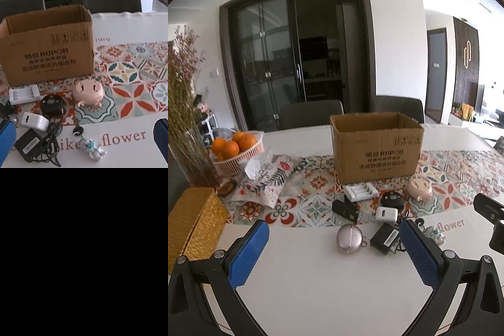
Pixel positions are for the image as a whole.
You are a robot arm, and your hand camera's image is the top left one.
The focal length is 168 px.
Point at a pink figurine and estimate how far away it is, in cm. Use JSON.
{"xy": [88, 93], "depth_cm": 35.0}
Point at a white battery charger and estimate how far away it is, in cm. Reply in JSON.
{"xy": [25, 95], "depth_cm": 38.8}
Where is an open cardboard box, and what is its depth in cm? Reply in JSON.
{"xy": [45, 49], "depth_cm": 36.7}
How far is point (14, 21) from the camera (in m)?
0.45
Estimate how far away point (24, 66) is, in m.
0.39
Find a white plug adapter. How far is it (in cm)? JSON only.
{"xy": [34, 120], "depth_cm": 29.3}
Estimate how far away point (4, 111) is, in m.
0.34
